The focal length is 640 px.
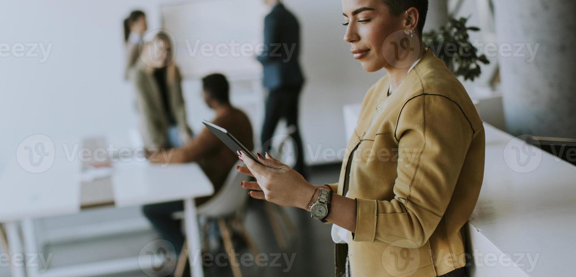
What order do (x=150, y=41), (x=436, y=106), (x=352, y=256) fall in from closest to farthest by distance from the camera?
(x=436, y=106) → (x=352, y=256) → (x=150, y=41)

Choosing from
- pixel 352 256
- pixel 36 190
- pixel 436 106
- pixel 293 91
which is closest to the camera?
pixel 436 106

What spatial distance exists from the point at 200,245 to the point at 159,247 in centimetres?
53

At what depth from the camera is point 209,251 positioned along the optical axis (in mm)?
4234

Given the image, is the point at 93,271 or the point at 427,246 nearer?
the point at 427,246

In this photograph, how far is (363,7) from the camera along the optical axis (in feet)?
4.35

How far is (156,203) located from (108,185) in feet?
1.71

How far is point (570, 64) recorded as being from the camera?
113 inches

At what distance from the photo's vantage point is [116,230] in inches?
193

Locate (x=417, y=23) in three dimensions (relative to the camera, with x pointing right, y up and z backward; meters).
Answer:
(0.27, 0.24, -1.35)

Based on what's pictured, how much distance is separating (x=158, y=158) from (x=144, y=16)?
1.60m

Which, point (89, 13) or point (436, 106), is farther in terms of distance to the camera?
point (89, 13)

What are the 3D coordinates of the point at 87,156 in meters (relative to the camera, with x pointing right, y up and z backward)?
(-1.46, -0.13, -4.60)

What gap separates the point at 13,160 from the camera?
5.40 meters

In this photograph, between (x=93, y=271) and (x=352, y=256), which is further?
(x=93, y=271)

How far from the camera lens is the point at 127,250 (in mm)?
4442

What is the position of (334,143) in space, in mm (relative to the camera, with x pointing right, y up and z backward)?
(461, -48, -6369)

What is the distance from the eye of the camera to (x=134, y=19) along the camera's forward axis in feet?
16.6

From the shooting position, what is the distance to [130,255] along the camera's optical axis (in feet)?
14.2

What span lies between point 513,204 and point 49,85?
531 cm

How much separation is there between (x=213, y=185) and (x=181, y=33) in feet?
7.70

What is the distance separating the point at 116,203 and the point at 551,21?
7.03ft

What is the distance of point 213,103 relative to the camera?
384cm
